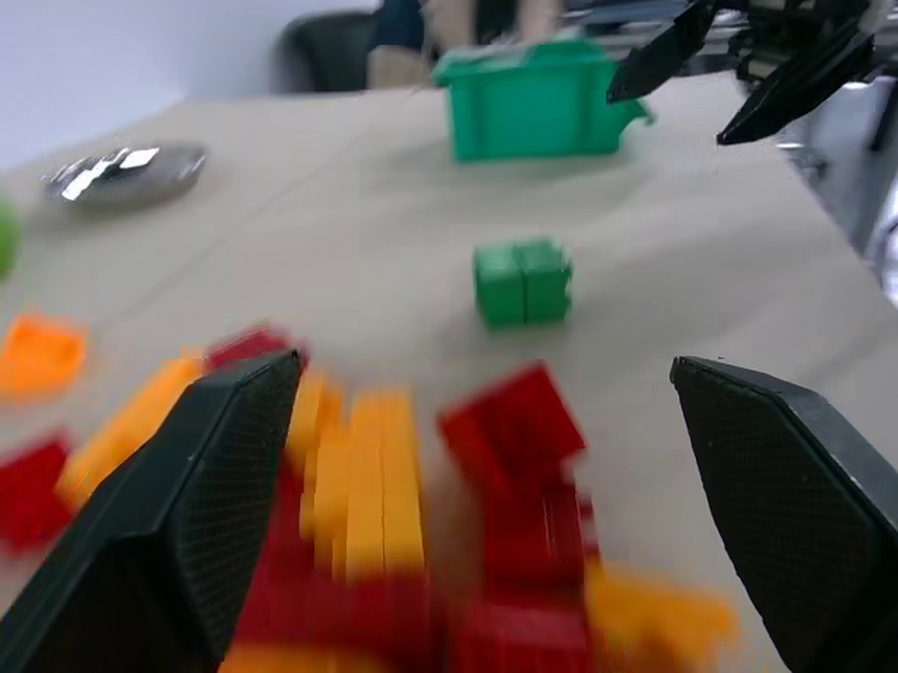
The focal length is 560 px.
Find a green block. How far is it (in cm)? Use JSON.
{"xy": [522, 279], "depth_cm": 26.7}
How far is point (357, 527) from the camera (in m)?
0.16
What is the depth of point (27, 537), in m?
0.19
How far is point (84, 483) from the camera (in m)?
0.18
